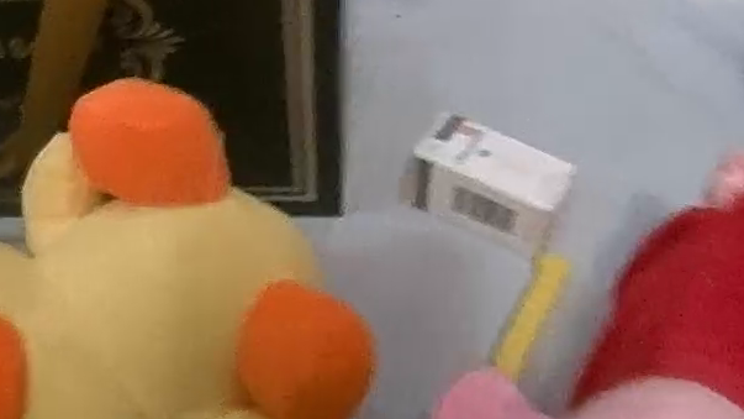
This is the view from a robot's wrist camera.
If the pink pig plush at column 735, row 399 drifted to the left in the image, would it gain clearance from the yellow duck plush at column 106, row 350?
No.

In image pixels, stepping by dx = x of the pink pig plush at column 735, row 399 minus x of the yellow duck plush at column 106, row 350 moves you which way, left or right?
Right.

To put the small white carton at column 495, row 177 dead centre, is aiming the camera a bit more to the left the correct fix?
No.

